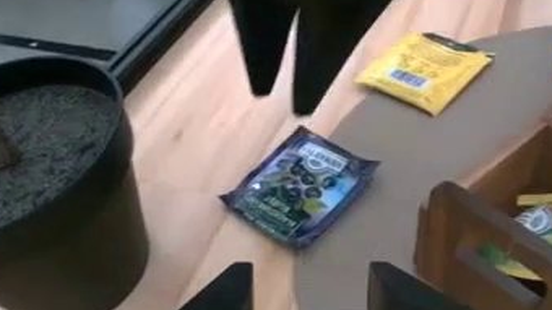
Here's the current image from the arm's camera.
Q1. Need depth of the pot at pixel <2, 202> from the camera.
A1. I'd estimate 8.6 inches.

Q2. Measure how far the surface at <265, 216> and the pot at pixel <2, 202> are from each other.
A2. I'd say 5.3 inches.

Q3. Seen from the camera, which is farther off, the surface at <345, 5> or the surface at <265, 216>?
A3. I think the surface at <265, 216>.

Q4. What distance is there between the surface at <372, 117> and the surface at <4, 299>?
A4. Best guess: 9.4 inches.

Q5. What distance is the surface at <60, 161> from the camera at?
A5. Looks like 9.1 inches.

Q6. Estimate the true distance between the surface at <43, 164> and the surface at <13, 250>.
A6. I get 1.9 inches.

Q7. Between the surface at <372, 117> and the surface at <43, 164>, what's closest to the camera?
A7. The surface at <43, 164> is in front.

